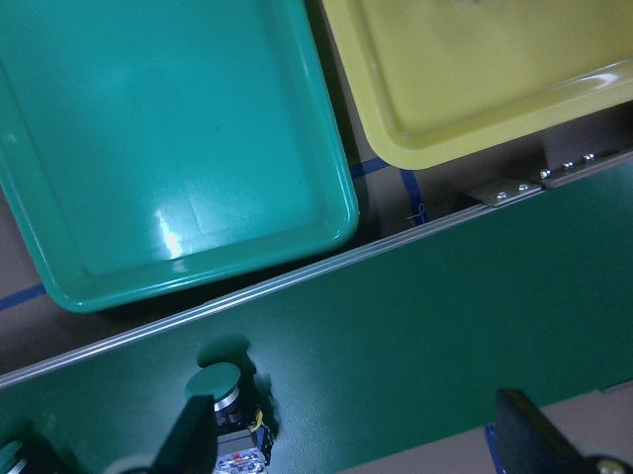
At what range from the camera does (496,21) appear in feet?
1.073

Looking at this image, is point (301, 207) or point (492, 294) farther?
point (301, 207)

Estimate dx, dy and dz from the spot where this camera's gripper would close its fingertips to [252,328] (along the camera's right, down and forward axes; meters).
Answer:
(-0.057, 0.005, 0.154)

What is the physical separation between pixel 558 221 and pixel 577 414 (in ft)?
0.703

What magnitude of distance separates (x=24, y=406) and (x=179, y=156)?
21.5 centimetres

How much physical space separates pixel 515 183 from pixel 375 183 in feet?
0.330

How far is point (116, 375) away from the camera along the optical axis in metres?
0.325

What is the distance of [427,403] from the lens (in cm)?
32.4

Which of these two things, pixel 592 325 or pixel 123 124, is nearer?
pixel 592 325

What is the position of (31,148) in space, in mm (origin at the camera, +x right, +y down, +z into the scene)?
(-220, -68, 351)

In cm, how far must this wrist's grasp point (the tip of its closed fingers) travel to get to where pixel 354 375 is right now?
16.6

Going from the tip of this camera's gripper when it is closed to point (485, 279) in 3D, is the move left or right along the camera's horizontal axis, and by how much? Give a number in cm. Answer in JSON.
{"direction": "right", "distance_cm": 9.8}

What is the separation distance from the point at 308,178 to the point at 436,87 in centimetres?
11.6

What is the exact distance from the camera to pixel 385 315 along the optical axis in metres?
0.310

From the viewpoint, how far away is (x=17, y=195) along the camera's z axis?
34.3cm

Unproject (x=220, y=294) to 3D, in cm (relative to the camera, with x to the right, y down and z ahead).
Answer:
(-8.2, 4.8, 38.3)

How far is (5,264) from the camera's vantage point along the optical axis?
1.243 feet

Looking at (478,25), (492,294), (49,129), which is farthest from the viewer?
(49,129)

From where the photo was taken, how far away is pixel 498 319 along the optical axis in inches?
12.13

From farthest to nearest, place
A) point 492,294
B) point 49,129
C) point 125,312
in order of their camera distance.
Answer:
point 125,312
point 49,129
point 492,294

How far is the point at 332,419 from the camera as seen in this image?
0.329 m

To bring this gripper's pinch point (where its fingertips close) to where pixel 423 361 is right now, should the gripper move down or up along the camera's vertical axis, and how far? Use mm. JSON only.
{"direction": "down", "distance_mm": 28}

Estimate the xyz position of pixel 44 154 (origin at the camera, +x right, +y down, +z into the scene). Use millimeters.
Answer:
(-212, -64, 355)

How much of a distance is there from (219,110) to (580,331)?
0.980 feet

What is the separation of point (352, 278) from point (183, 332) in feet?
0.399

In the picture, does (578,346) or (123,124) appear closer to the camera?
(578,346)

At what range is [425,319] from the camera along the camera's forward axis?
0.310 meters
